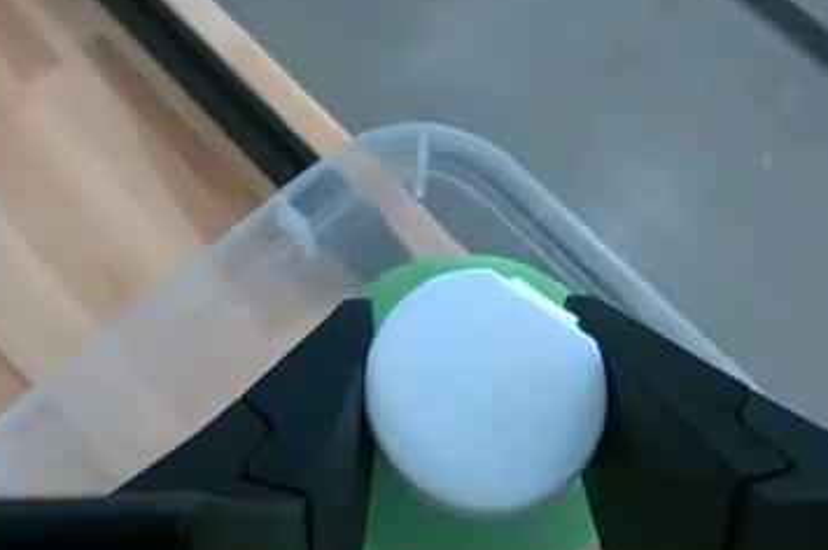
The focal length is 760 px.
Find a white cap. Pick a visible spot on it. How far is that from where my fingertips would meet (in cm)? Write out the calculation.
Where the fingertips would meet: at (484, 343), depth ~ 10.9 cm
White cap: at (488, 395), depth ~ 8.1 cm
Ahead = object depth - fingertip depth = 8.1 - 10.9 = -2.8 cm
Right of the fingertips ~ -0.2 cm
Down from the fingertips ~ 0.1 cm
Straight-line distance = sqrt(ahead**2 + right**2 + down**2) = sqrt((-2.8)**2 + (-0.2)**2 + 0.1**2) = 2.8 cm
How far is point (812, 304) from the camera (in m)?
1.258
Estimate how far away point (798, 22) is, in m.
1.472
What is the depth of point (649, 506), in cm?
8.2
